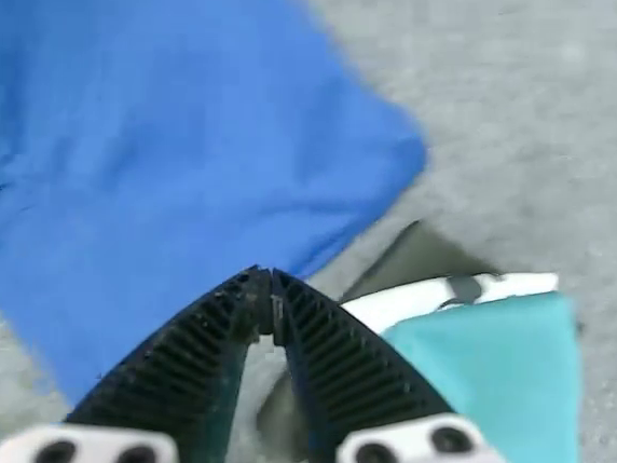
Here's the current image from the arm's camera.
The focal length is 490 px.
Q: Find the real distance, not the image one, between the point at x=434, y=255 and the point at x=213, y=167.
A: 12.9 cm
Q: If you measured straight from the point at x=300, y=195 to the point at x=292, y=119 with a ruler, what would you get?
A: 4.0 cm
Q: What is the Euclidean distance between the point at x=268, y=461 and the point at x=154, y=125?
A: 21.2 cm
Q: What's the depth to the point at x=292, y=119?
A: 24.2 cm
Q: distance camera the point at x=103, y=72
A: 21.6 cm
Q: Estimate the camera's range to the point at x=213, y=167.
A: 24.0 cm
